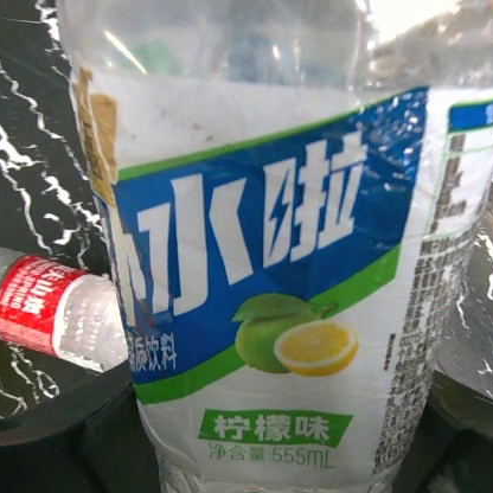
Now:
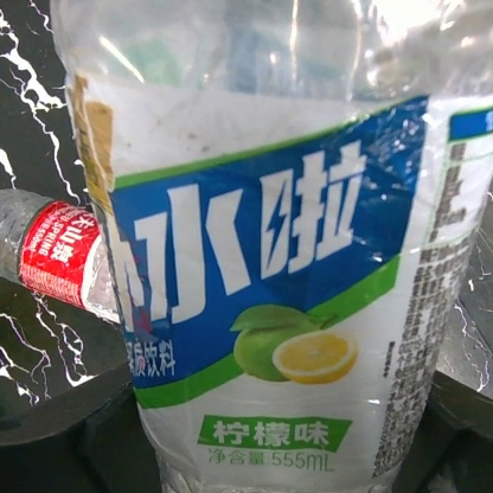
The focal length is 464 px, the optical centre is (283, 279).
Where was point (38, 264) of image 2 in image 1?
[11, 317]
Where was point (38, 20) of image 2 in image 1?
[6, 85]
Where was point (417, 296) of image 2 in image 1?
moved
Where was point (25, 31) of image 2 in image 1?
out of view
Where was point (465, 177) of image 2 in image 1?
on the gripper
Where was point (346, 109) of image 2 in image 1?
moved
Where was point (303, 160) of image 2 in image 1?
moved
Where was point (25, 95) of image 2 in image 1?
out of view
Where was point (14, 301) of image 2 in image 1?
out of view
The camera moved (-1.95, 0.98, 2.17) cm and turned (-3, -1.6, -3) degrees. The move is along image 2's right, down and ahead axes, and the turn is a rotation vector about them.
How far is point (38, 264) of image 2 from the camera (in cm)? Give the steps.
In image 1: (11, 317)
Lens distortion: small
Without the rotation = (11, 317) rotated by (3, 1.6, 3) degrees = (28, 279)
Disparity in y = 279 - 264 = 15 px
Pixels from centre = 279 - 279 = 0 px
Depth = (focal length * move down - pixels from centre * move ahead) / disparity = (464 * 0.98 - 0 * 2.17) / 15 = (454.72 - 0) / 15 = 454.72 / 15 = 30.3 cm
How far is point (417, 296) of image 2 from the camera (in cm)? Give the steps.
In image 1: it moved, so can't triangulate
Depth by eye: about 6.8 cm
